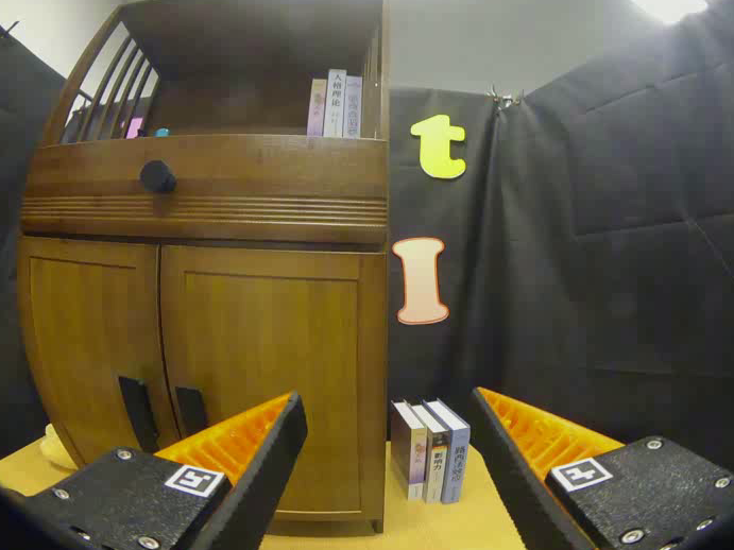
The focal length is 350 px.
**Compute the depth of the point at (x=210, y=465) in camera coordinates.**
83 millimetres.

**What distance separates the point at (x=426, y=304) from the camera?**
1132 millimetres.

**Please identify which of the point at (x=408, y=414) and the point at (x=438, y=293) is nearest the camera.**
The point at (x=408, y=414).

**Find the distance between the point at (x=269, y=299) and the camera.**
384 millimetres.

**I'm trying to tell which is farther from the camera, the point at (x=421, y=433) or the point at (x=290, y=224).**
The point at (x=421, y=433).

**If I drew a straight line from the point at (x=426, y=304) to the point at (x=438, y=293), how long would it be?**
57 millimetres.

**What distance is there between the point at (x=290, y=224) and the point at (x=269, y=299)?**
102 millimetres.

